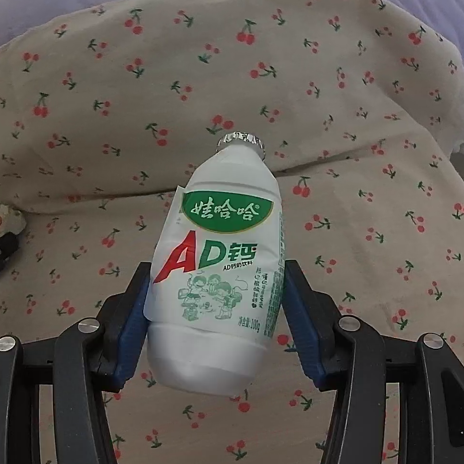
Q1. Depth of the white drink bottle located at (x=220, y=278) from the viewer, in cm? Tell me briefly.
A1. In camera coordinates, the white drink bottle located at (x=220, y=278) has a depth of 9.8 centimeters.

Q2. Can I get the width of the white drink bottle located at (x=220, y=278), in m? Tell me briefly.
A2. The white drink bottle located at (x=220, y=278) measures 0.051 meters across.

